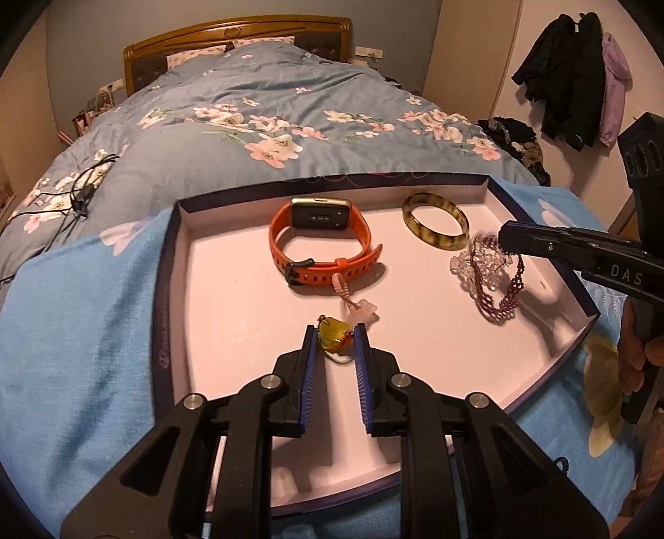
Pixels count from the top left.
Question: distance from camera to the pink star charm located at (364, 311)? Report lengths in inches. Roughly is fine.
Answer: 6 in.

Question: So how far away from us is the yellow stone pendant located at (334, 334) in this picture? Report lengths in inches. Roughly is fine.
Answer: 5 in.

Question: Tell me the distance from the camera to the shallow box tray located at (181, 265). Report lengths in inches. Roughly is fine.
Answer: 6 in.

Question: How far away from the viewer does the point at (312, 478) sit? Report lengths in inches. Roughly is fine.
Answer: 3 in.

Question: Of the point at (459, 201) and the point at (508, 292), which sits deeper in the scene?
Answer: The point at (459, 201).

